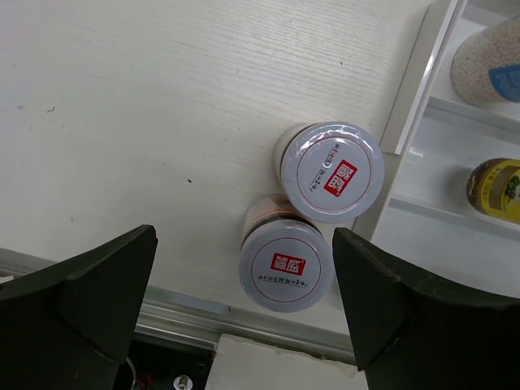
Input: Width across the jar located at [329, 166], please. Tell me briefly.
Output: Approximately 0.062 m.
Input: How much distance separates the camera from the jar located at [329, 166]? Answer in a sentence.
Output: Its depth is about 0.188 m.
